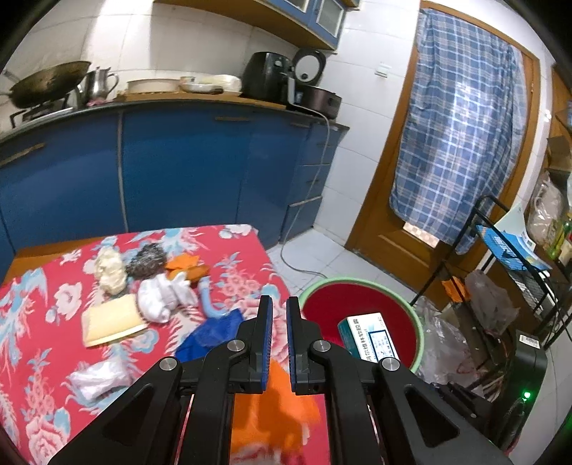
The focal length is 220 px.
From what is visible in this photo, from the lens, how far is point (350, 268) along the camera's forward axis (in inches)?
53.91

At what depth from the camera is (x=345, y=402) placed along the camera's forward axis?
0.05 meters

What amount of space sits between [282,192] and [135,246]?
0.86 meters

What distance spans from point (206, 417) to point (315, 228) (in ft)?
5.37

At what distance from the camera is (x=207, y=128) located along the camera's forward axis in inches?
23.12

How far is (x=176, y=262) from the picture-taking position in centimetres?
31.3

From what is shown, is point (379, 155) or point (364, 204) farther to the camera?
point (364, 204)

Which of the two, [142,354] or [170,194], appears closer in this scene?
[142,354]

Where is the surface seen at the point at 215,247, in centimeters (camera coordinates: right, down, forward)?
(-11.8, 0.6, 38.3)

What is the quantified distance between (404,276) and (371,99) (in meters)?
1.17

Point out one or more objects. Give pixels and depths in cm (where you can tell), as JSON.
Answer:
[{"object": "red bucket", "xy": [358, 286], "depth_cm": 42.8}, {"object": "orange rag", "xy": [275, 401]}, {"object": "blue rag", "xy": [211, 336], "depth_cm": 21.4}, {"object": "beige card", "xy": [111, 322], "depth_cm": 19.5}, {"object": "white crumpled tissue", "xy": [163, 297], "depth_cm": 23.4}, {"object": "red flowered cloth", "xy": [43, 308]}]

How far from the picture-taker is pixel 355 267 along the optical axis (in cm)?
138.9

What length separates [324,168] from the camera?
133.2 centimetres

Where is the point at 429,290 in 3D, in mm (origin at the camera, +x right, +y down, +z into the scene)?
(994, 308, 1211)

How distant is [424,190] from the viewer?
1.05 meters

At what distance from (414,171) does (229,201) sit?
1.03 metres

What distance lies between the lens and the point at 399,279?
1345mm
